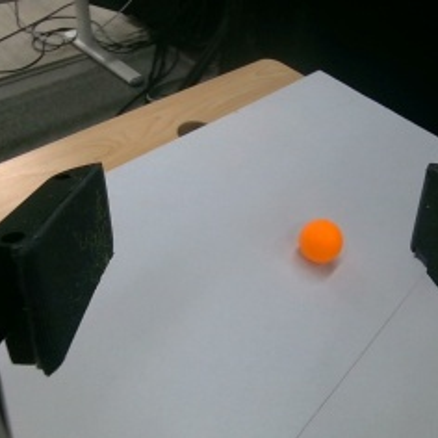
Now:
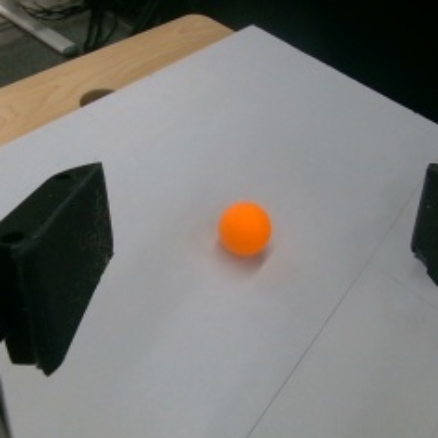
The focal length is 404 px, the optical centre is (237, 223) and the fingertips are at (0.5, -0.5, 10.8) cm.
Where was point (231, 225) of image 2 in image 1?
[309, 237]
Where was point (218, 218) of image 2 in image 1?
[298, 231]
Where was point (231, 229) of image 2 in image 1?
[309, 240]
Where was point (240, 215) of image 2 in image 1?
[317, 230]
